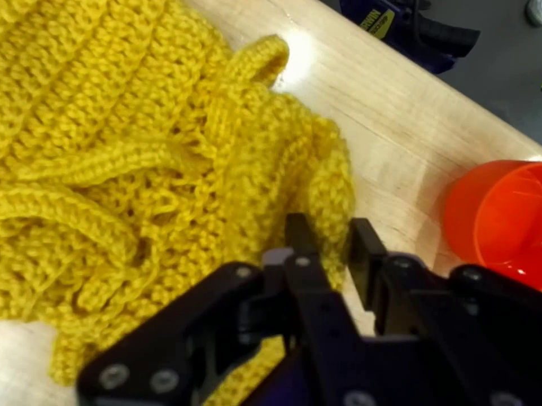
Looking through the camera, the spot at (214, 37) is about nineteen centimetres away.
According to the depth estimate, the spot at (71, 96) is eighteen centimetres from the camera.
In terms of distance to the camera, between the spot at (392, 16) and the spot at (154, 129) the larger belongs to the spot at (392, 16).
